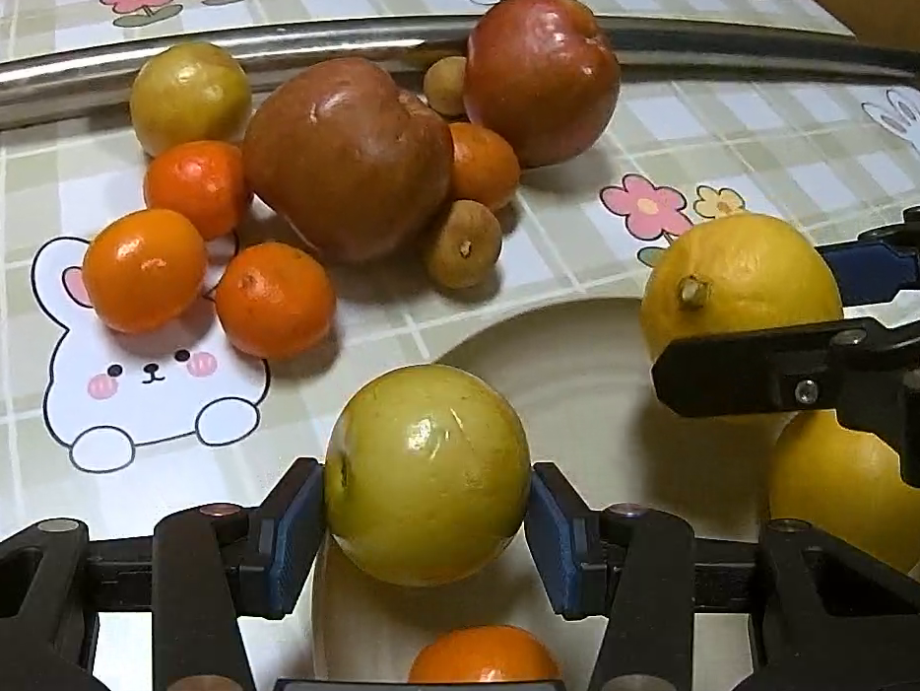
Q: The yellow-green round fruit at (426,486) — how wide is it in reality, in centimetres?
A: That'd be about 3.6 cm.
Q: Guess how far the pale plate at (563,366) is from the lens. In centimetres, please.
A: Roughly 21.8 cm.
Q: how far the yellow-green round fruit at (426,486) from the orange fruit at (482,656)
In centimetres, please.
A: approx 4.1 cm
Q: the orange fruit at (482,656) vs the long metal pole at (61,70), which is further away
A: The long metal pole is farther.
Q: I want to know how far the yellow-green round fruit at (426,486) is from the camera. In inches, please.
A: Roughly 4.6 in.
